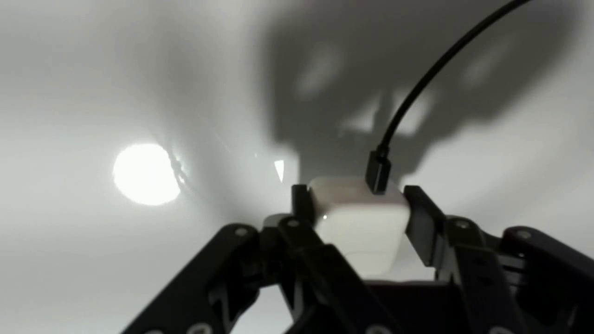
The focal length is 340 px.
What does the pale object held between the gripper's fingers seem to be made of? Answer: Smooth white plastic
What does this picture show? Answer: Black gripper fingers hold a small white block with a black cable attached, above a pale, shiny surface with shadows and a bright reflection.
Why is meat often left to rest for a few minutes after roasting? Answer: Resting helps the meat keep more of its juices when it is cut.
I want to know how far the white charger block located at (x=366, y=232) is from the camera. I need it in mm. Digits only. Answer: 152
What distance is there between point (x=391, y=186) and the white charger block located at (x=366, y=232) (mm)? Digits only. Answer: 27
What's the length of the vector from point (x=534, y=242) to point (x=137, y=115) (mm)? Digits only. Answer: 165
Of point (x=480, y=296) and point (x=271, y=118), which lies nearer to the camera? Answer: point (x=480, y=296)
